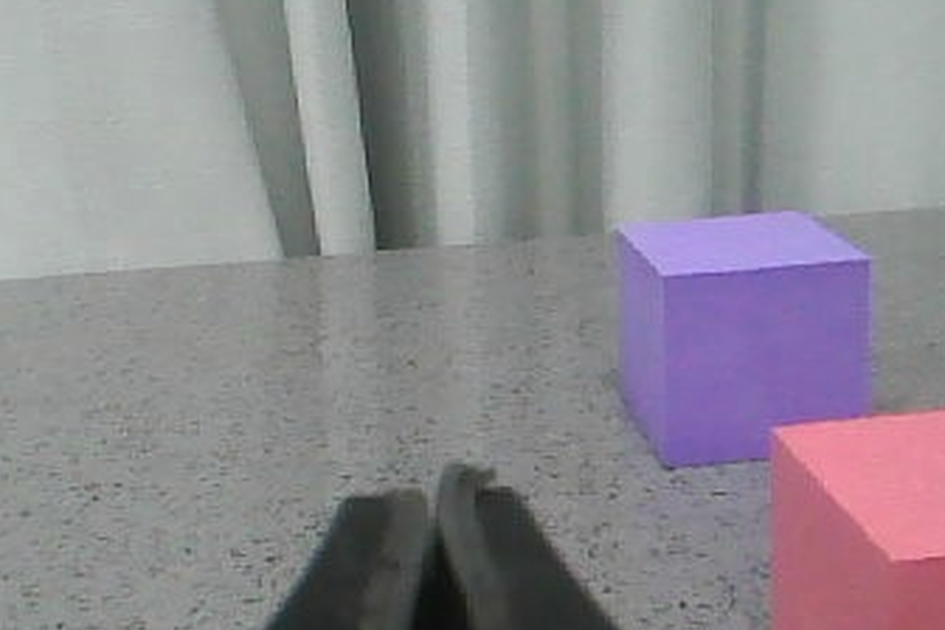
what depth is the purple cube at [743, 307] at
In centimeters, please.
Approximately 39.5 cm
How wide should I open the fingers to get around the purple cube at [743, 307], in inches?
Approximately 3.1 in
